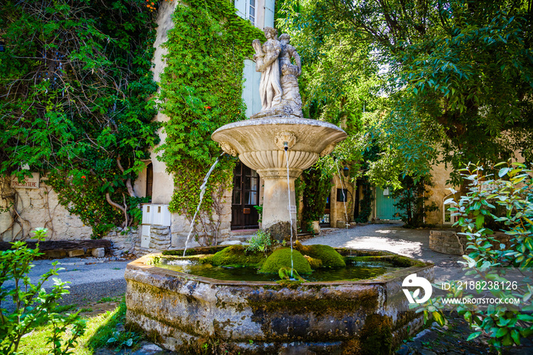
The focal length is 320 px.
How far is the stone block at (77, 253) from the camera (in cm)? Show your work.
Opposite edges: (68, 253), (85, 251)
Physical size ≈ 36.7 cm
Apparent size = sqrt((85 - 68)^2 + (253 - 251)^2) = 17 px
Depth = focal length * physical size / apparent size = 320 * 36.7 / 17 = 690.8 cm
